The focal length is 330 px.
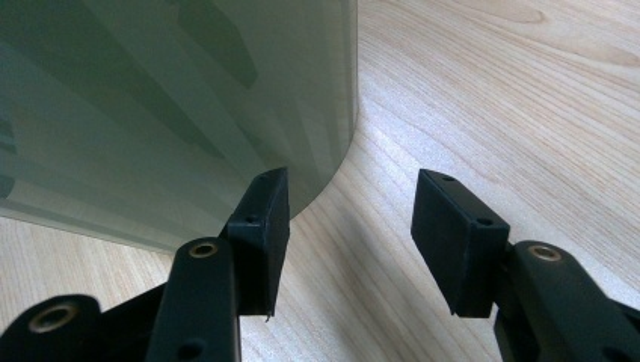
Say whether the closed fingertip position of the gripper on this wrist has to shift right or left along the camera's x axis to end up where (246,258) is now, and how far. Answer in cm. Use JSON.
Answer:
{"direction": "left", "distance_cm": 2.5}

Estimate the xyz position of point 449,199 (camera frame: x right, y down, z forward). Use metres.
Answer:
(0.032, 0.005, 0.081)

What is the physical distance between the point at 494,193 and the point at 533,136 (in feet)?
0.116

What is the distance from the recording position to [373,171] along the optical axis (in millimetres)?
159

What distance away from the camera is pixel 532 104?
0.158 metres

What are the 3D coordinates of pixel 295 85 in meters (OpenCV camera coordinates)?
(-0.008, -0.029, 0.101)

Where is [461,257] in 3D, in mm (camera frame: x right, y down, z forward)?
(32, 18, 75)

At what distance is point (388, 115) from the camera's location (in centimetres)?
17.1

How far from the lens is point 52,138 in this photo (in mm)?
69

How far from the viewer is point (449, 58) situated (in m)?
0.180

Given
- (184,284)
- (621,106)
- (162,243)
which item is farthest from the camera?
(621,106)

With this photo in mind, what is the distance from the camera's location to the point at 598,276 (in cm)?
12.1

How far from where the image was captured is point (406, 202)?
148 mm

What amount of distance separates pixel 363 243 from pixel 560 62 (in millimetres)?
137

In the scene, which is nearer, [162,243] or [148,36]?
[148,36]

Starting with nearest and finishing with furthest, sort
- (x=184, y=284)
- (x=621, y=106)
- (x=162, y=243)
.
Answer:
(x=184, y=284) → (x=162, y=243) → (x=621, y=106)

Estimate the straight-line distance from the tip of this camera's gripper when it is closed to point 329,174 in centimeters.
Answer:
4.6

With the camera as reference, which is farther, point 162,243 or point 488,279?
point 162,243

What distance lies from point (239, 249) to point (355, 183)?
9.4 cm

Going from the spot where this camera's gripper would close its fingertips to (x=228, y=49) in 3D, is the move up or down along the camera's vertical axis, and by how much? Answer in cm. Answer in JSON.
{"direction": "up", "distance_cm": 3.8}

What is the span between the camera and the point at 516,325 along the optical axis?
64mm

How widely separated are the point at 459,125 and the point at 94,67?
0.149 meters

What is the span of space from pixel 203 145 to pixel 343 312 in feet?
0.282

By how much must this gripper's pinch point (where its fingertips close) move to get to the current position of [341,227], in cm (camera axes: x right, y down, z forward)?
(0.1, 1.5, 3.7)

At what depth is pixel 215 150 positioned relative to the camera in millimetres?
100

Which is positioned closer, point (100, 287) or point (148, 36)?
point (148, 36)

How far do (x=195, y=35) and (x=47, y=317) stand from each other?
5.8 cm
